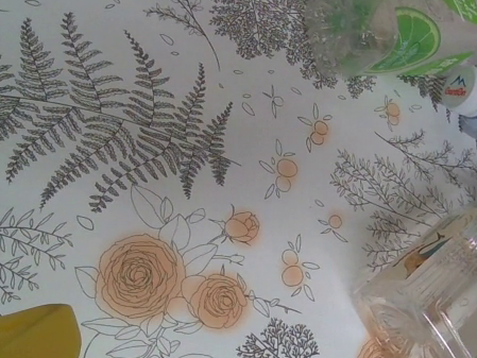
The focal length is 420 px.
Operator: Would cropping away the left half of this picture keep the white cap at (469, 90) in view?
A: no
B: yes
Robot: B: yes
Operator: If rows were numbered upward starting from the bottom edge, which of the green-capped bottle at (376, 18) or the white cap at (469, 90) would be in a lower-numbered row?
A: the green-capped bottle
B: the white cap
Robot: B: the white cap
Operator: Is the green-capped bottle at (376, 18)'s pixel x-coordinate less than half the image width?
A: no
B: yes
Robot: A: no
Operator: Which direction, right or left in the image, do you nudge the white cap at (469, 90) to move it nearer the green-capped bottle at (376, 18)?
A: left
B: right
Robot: A: left
